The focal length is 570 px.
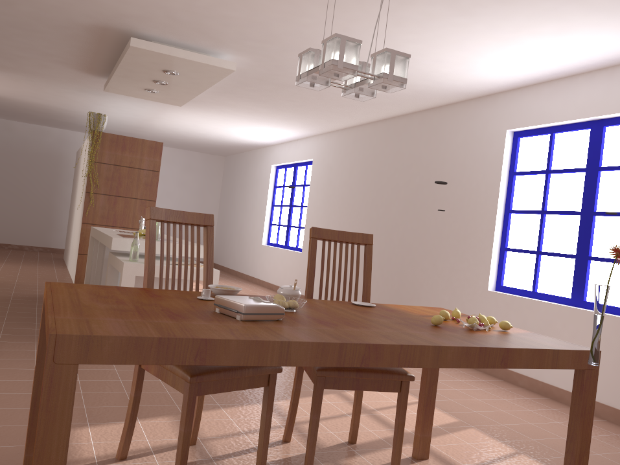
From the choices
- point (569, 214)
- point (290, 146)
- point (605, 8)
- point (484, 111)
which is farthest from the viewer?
point (290, 146)

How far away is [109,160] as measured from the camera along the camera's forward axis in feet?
24.4

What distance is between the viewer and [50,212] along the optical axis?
11479mm

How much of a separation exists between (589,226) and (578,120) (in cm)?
83

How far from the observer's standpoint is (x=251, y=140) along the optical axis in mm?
9945

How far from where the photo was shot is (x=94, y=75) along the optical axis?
643 centimetres

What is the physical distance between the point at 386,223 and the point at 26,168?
8005 millimetres

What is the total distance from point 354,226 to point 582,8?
4331 millimetres

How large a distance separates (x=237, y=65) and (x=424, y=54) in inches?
72.0

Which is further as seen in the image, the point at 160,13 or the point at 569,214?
the point at 569,214

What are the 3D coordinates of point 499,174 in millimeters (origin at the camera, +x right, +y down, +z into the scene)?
(1686, -517, 5131)

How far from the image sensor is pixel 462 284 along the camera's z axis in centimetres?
540

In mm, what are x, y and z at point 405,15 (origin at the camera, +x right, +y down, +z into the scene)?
(615, -1404, 3703)

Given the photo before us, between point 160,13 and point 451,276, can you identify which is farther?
point 451,276

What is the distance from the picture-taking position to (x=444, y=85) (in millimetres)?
5211

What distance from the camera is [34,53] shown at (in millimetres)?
5775

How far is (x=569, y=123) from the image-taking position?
4585mm

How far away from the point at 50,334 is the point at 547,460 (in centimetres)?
269

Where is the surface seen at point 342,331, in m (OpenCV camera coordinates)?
(0.10, 0.31, 1.79)

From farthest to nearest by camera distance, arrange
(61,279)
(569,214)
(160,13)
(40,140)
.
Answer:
1. (40,140)
2. (61,279)
3. (569,214)
4. (160,13)

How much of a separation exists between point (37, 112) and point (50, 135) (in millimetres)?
1840

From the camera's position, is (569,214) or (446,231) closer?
(569,214)

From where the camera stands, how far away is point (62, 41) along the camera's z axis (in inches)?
205
